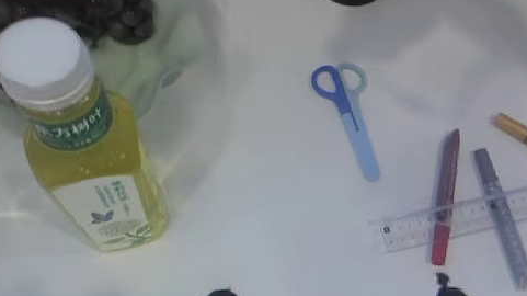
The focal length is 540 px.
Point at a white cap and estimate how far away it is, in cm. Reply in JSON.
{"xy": [43, 66], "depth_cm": 24.6}
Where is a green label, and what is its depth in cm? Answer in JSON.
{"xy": [71, 135], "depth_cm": 28.0}
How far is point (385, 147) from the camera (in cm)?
49.4
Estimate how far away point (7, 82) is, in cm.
24.4
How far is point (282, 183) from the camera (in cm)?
46.4
